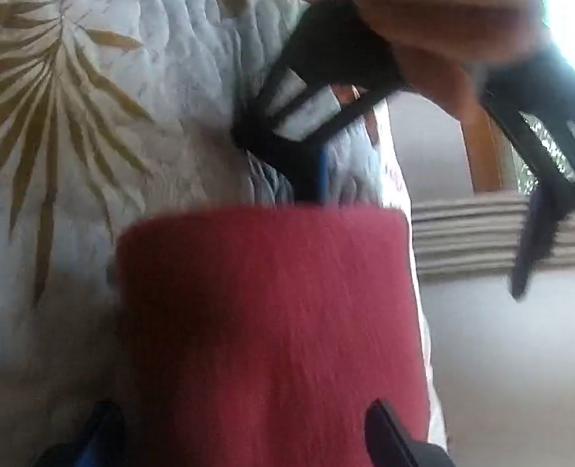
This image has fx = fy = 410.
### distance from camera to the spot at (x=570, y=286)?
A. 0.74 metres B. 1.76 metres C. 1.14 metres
B

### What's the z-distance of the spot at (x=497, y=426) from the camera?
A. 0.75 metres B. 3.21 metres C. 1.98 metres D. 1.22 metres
C

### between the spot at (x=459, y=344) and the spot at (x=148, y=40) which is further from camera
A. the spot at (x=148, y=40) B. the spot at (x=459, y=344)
B

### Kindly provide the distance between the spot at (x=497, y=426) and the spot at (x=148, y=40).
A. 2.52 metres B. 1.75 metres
A

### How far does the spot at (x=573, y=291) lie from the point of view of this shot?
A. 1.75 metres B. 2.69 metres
A

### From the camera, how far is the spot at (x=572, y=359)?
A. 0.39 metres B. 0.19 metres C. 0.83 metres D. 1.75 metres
D

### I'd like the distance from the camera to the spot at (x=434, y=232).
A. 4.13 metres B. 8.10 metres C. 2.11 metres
C

